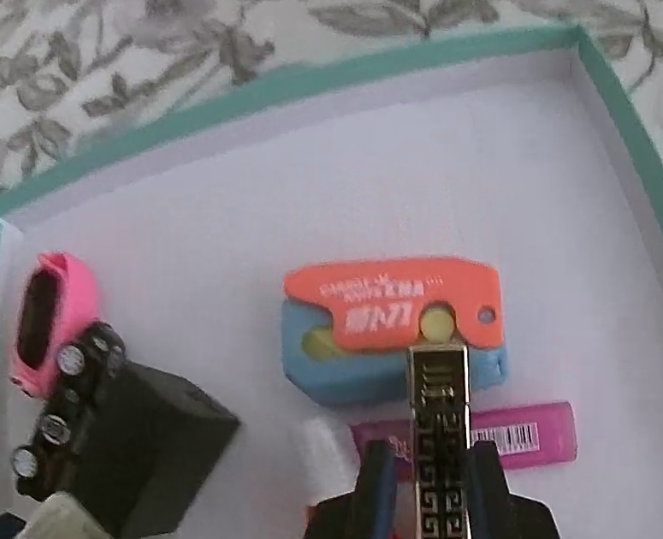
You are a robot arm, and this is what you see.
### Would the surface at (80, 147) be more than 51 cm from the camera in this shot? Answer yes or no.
no

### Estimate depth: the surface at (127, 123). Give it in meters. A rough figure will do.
0.26 m

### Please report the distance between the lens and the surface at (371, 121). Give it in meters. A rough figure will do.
0.22 m

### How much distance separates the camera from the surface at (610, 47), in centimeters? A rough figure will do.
21 cm

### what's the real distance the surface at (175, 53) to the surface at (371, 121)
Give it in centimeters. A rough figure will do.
14 cm

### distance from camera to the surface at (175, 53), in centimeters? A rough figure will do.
27 cm

